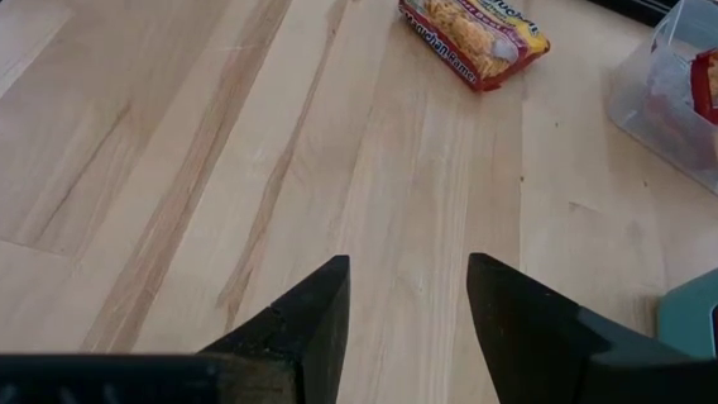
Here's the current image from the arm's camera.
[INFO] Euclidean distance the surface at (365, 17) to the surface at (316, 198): 19.7 cm
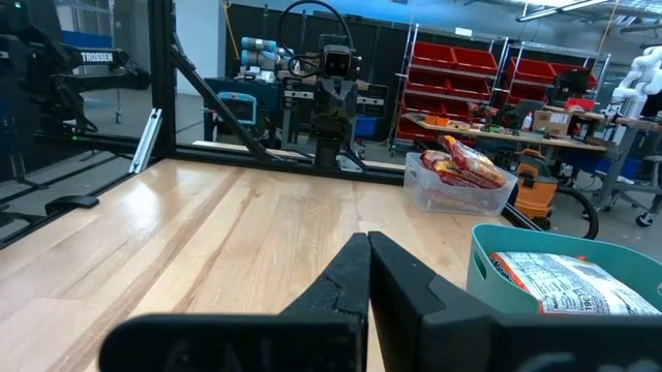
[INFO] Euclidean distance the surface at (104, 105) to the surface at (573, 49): 600.0 cm
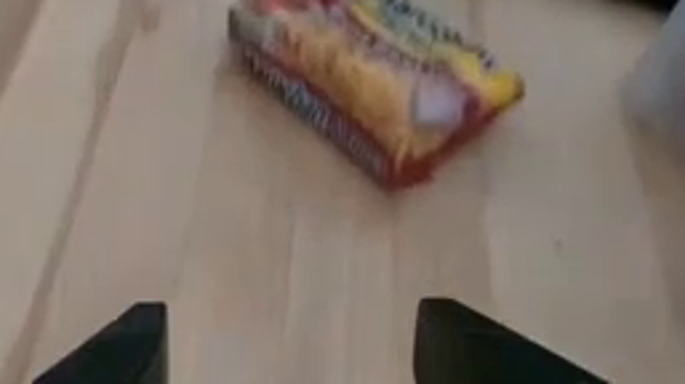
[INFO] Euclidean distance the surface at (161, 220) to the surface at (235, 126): 6.9 cm
